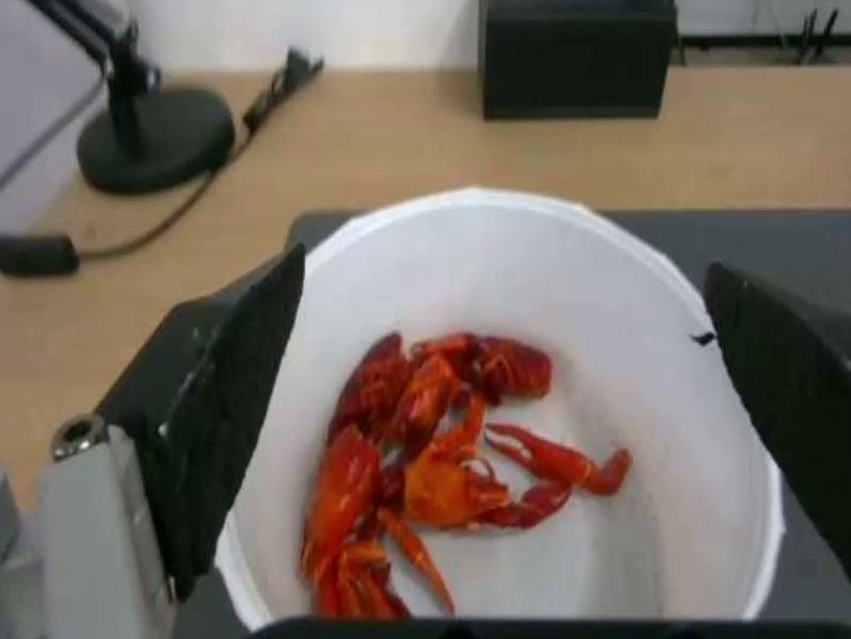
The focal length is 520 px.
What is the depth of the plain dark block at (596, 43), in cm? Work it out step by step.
True size ≈ 20.5 cm
Opposite edges: (479, 43), (672, 43)
Apparent size = 672 − 479 = 193 px
Distance = focal length × true size ÷ apparent size = 520 × 20.5 ÷ 193 = 55.2 cm
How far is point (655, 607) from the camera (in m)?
0.25
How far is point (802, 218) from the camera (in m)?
0.47
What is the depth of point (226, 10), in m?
0.65
